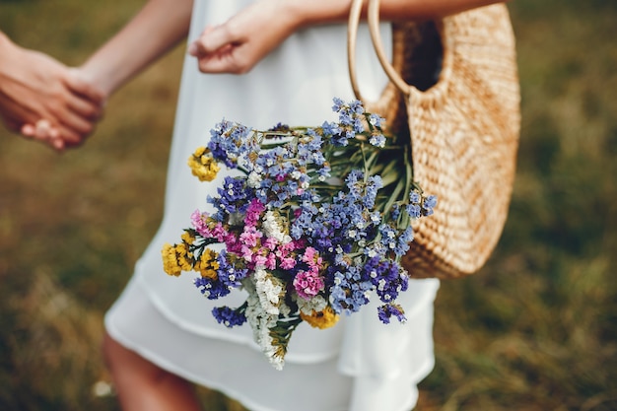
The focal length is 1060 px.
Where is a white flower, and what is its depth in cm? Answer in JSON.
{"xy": [268, 290], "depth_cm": 130.6}
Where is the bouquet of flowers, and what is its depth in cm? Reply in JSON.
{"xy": [302, 223], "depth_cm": 131.4}
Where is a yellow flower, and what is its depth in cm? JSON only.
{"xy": [321, 318], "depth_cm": 135.8}
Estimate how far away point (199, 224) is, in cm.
133.7
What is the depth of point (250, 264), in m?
1.325
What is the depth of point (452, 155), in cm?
156.5
